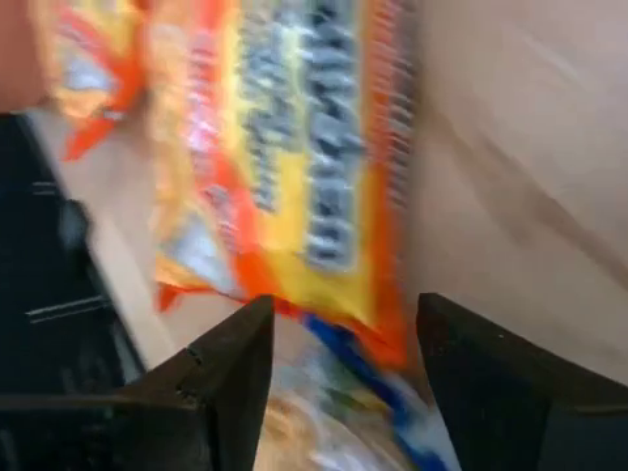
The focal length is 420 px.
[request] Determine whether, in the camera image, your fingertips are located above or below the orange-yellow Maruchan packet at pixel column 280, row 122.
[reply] In the camera image, the fingertips are below the orange-yellow Maruchan packet at pixel column 280, row 122.
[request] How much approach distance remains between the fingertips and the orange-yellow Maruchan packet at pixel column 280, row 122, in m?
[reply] The orange-yellow Maruchan packet at pixel column 280, row 122: 0.020 m.
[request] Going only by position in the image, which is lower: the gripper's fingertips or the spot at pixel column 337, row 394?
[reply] In the image, the spot at pixel column 337, row 394 appears lower than the gripper's fingertips.
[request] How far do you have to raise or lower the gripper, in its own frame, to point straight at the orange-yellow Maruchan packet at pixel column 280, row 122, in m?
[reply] It's 0.045 m up in the gripper's frame.
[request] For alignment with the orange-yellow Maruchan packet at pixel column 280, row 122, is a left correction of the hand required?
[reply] yes
